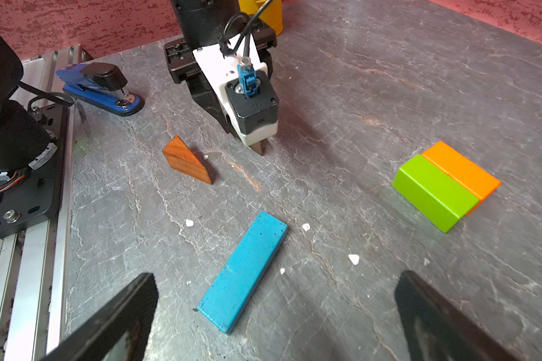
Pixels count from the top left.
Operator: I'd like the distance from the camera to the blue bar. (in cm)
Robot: 20.3 centimeters
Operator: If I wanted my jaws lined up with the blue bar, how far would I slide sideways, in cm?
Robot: left: 2.6 centimeters
